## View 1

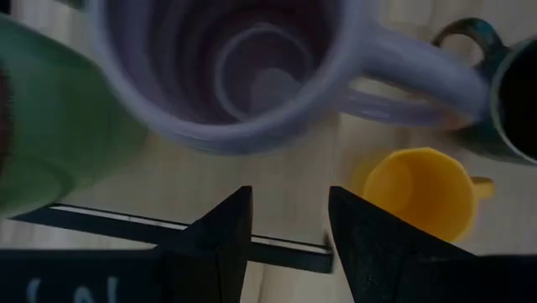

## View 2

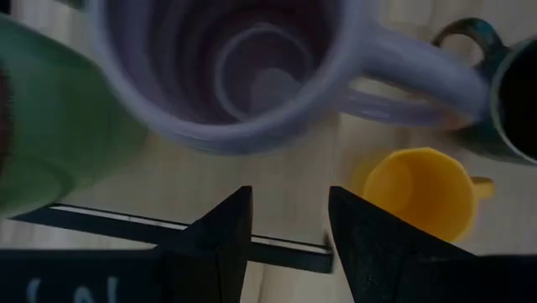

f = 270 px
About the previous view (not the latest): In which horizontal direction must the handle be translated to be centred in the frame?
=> left
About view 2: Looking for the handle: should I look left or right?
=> right
